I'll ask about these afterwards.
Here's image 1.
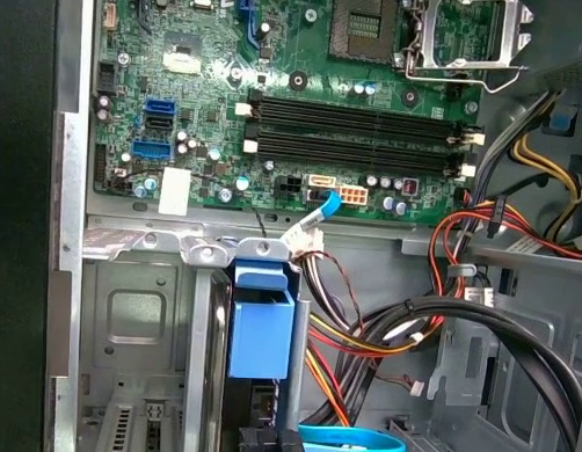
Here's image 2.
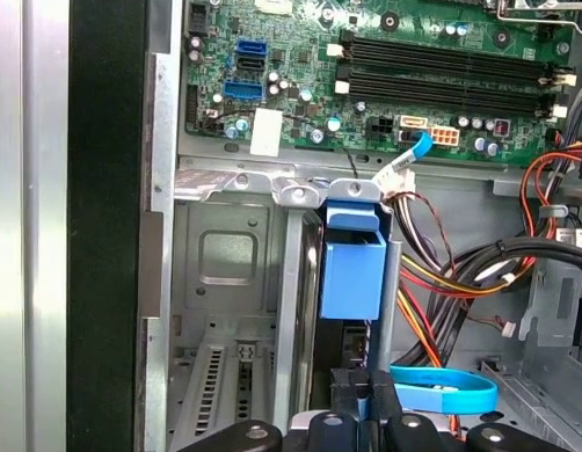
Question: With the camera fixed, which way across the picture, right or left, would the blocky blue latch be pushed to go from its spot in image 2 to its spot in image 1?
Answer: Left.

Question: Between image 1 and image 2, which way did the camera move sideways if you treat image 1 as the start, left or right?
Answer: Left.

